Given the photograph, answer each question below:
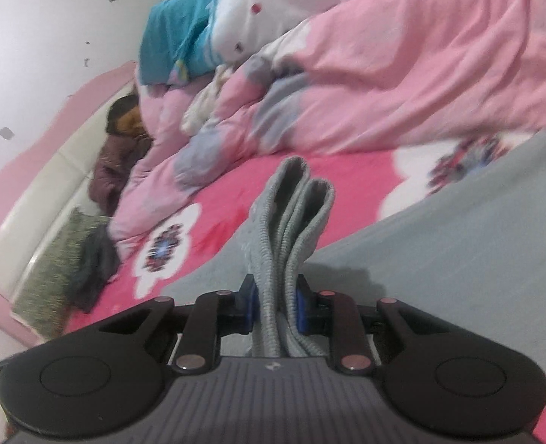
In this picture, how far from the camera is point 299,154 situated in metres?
0.494

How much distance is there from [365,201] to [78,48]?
1.756 m

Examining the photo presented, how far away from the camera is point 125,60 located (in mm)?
1336

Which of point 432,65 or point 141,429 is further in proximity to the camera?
point 432,65

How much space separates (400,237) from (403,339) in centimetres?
22.2

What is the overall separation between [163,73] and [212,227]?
489 millimetres

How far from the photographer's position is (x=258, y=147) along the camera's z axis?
0.578 metres

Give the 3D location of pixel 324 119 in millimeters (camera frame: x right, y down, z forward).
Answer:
(83, -164, 424)

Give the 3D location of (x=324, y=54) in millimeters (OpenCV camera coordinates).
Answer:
(83, -269, 389)

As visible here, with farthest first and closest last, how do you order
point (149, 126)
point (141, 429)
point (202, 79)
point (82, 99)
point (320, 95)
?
point (82, 99), point (149, 126), point (202, 79), point (320, 95), point (141, 429)

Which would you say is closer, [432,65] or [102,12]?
[432,65]

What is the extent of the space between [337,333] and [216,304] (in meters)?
0.041

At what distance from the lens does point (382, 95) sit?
0.358 meters

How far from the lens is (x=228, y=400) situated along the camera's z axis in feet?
0.149

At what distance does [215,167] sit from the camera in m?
0.635

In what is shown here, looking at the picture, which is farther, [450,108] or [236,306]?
[450,108]

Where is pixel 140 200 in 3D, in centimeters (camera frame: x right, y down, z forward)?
(-34.7, -5.4, 67.9)

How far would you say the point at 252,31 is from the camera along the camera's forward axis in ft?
1.522

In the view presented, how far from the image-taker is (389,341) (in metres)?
0.069

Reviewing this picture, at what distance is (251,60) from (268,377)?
1.876ft

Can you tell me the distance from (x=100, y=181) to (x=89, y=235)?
0.240 meters

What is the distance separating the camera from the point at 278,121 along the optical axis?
499mm

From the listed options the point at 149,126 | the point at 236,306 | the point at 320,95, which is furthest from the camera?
the point at 149,126
